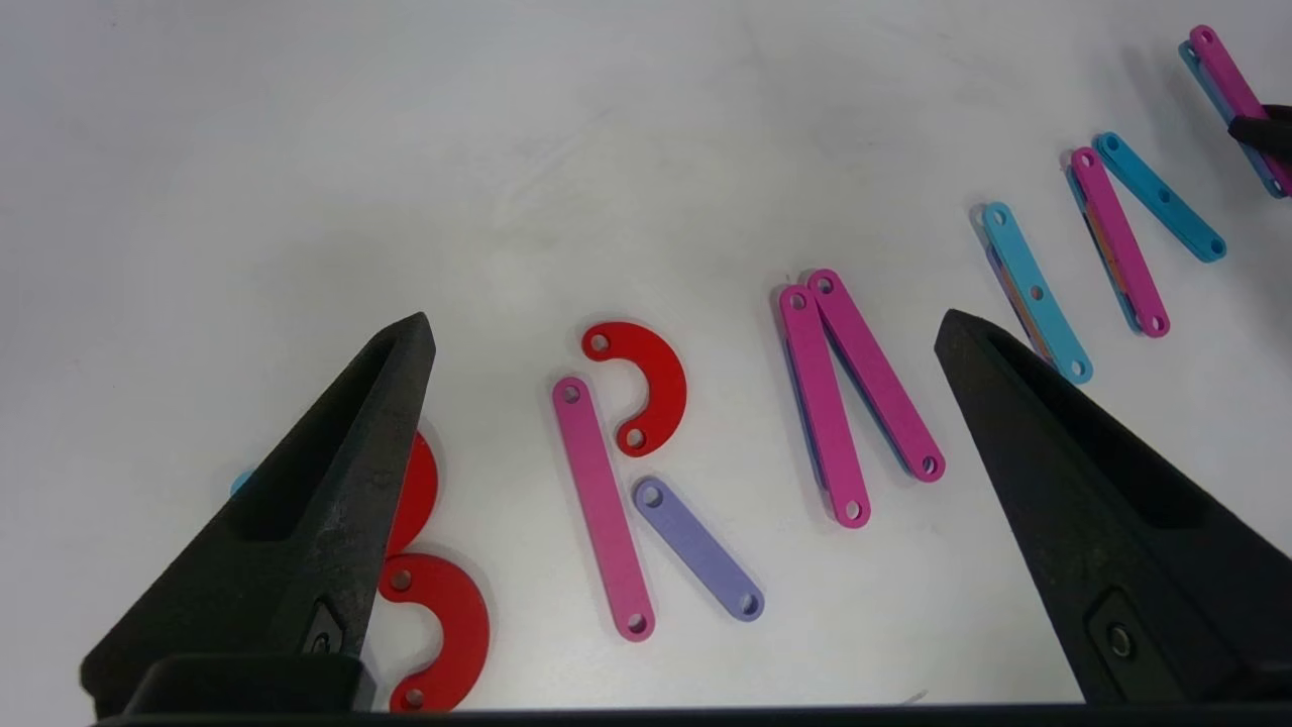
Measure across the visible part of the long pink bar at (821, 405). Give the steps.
Actual size ≈ 13.0 cm
Endpoints: (790, 286), (854, 527)
Size in the image = sqrt((854 - 790)^2 + (527 - 286)^2) = 249 px
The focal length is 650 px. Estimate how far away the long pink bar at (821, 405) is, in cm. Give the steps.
Distance = focal length * actual size / size in the image = 650 * 13.0 / 249 = 33.9 cm
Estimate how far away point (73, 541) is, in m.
0.265
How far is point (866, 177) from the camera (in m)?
0.386
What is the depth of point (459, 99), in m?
0.337
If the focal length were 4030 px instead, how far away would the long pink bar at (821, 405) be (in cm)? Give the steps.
Distance = focal length * actual size / size in the image = 4030 * 13.0 / 249 = 210.4 cm
